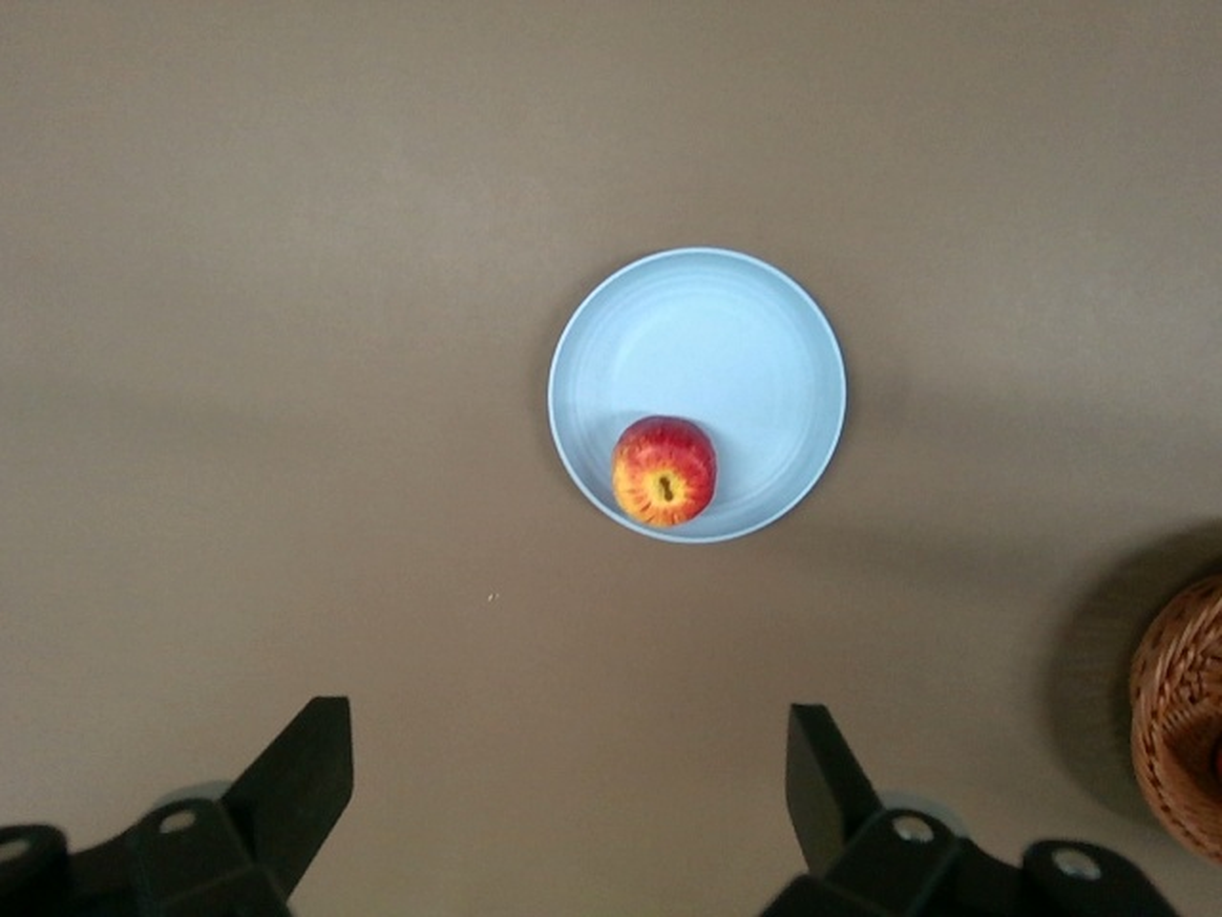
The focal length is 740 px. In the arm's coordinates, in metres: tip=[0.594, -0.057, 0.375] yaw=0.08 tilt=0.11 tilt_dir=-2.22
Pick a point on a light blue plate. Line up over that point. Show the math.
Light blue plate: at (701, 335)
Going straight down, the gripper lands at: (637, 480)
Gap right in the picture: about 0.042 m
Gap up in the picture: about 0.091 m
Picture right, in the arm's axes = (cos(yaw), sin(yaw)) = (cos(0.08), sin(0.08)) = (0.997, 0.080)
Picture up, in the arm's axes = (-sin(yaw), cos(yaw)) = (-0.080, 0.997)
Move = gap right * picture right + gap up * picture up = 0.042 * (0.997, 0.080) + 0.091 * (-0.080, 0.997) = (0.035, 0.094) m
Goal = tip + move = (0.594, -0.057) + (0.035, 0.094) = (0.629, 0.037) m
Distance to move = sqrt(0.035^2 + 0.094^2) = 0.100 m
Already lined up (within 0.02 m)? 0.100 >= 0.02, so no
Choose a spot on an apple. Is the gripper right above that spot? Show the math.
Apple: at (663, 459)
Going straight down, the gripper lands at: (637, 480)
Gap right in the picture: about 0.016 m
Gap up in the picture: about 0.014 m
Picture right, in the arm's axes = (cos(yaw), sin(yaw)) = (cos(0.08), sin(0.08)) = (0.997, 0.080)
Picture up, in the arm's axes = (-sin(yaw), cos(yaw)) = (-0.080, 0.997)
Move = gap right * picture right + gap up * picture up = 0.016 * (0.997, 0.080) + 0.014 * (-0.080, 0.997) = (0.015, 0.015) m
Goal = tip + move = (0.594, -0.057) + (0.015, 0.015) = (0.609, -0.042) m
Distance to move = sqrt(0.015^2 + 0.015^2) = 0.021 m
Lined up (within 0.02 m)? 0.021 >= 0.02, so no
